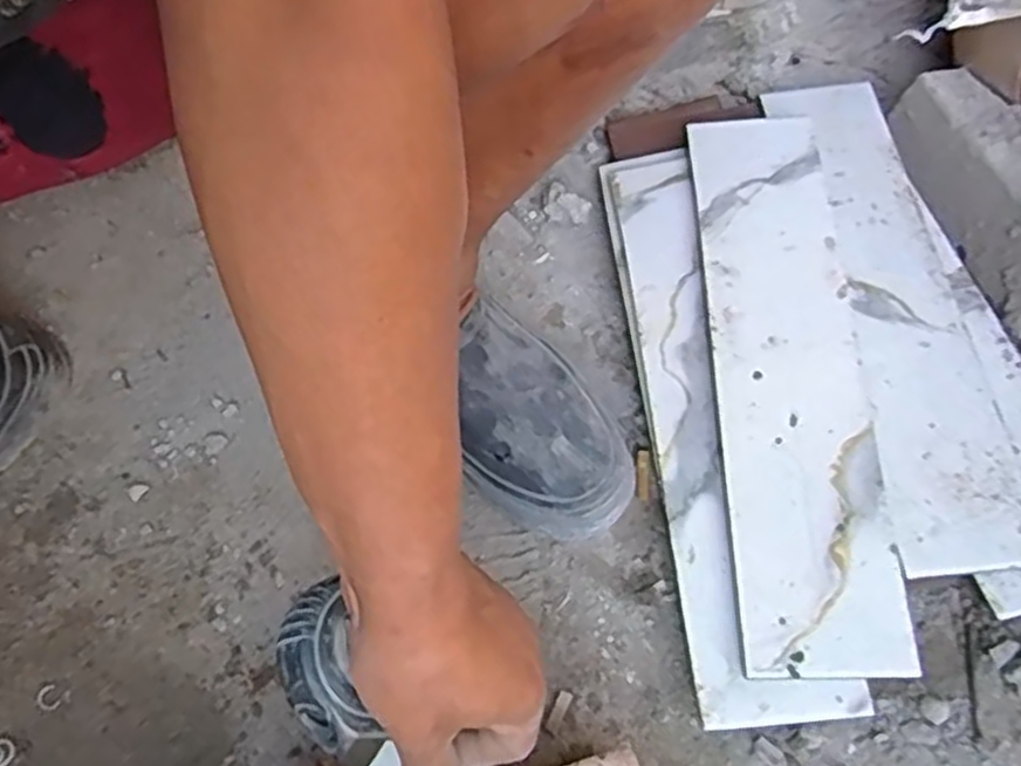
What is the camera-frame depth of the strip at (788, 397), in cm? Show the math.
Opposite edges: (763, 120), (833, 678)
Real size parallel to the image plane: about 36.2 cm
Size in pixels = sqrt((833 - 763)^2 + (678 - 120)^2) = 562 px
Focal length: about 830 px
Distance = focal length * real size / size in pixels = 830 * 36.2 / 562 = 53.5 cm
